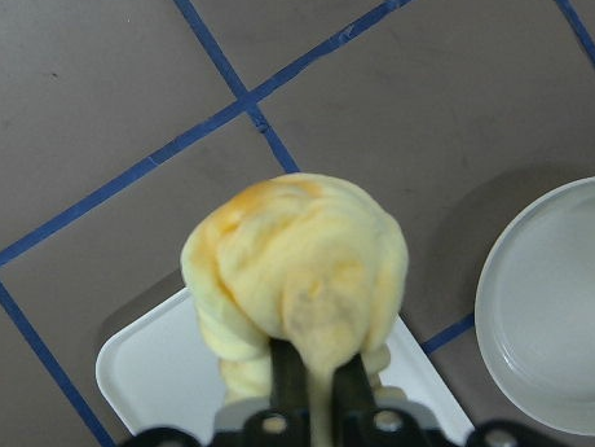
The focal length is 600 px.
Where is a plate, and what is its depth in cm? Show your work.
Position in the image: (574, 334)
Edge pixels: (577, 182), (577, 433)
Size in pixels = 433 - 182 = 251 px
Real size ~ 19.6 cm
Depth = focal length * real size / size in pixels = 600 * 19.6 / 251 = 46.9 cm
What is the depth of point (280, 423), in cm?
11.3
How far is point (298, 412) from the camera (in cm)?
11.9
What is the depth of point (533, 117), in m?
0.457
